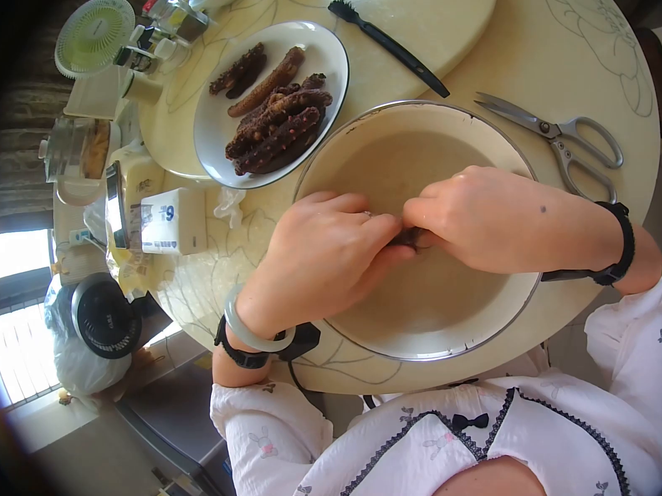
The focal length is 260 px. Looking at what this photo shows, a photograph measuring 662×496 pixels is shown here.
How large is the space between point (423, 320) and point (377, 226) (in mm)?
100

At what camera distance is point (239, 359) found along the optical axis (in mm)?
225

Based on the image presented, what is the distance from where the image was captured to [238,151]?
8.27 inches

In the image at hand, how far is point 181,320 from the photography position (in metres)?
0.41

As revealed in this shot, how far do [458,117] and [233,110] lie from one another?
225 millimetres

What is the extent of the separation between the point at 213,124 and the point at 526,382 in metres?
0.46

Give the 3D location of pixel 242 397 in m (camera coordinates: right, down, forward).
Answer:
(-0.105, 0.168, 0.242)

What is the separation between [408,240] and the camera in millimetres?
197

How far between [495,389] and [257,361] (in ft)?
0.86

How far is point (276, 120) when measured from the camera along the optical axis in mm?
197

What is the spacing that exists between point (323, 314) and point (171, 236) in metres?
0.26

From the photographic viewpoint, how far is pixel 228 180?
0.761 ft

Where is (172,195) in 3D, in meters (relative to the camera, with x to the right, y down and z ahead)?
(-0.222, -0.071, 0.303)

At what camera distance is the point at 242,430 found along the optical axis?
221 mm

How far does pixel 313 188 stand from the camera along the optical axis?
0.21m

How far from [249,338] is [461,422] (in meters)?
0.22

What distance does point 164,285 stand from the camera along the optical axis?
421mm

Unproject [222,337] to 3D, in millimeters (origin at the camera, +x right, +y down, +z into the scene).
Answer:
(-107, 86, 223)
